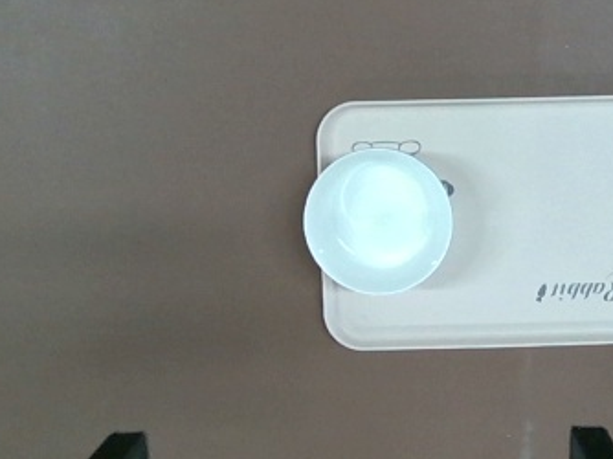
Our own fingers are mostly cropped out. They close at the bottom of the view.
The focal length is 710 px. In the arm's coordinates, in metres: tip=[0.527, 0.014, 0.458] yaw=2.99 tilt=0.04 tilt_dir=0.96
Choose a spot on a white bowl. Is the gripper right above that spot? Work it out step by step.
White bowl: at (378, 224)
Spot straight below the gripper: (406, 181)
Gap right in the image ≈ -0.024 m
Gap up in the image ≈ -0.038 m
Image right, in the arm's axes = (cos(yaw), sin(yaw)) = (cos(2.99), sin(2.99)) = (-0.989, 0.151)
Image up, in the arm's axes = (-sin(yaw), cos(yaw)) = (-0.151, -0.989)
Move = gap right × image right + gap up × image up = -0.024 × (-0.989, 0.151) + (-0.038) × (-0.151, -0.989) = (0.029, 0.034) m
Target = tip + move = (0.527, 0.014) + (0.029, 0.034) = (0.556, 0.048) m
Length of the move = √(0.029² + 0.034²) = 0.045 m
Lined up (within 0.02 m)? 0.045 ≥ 0.02, so no
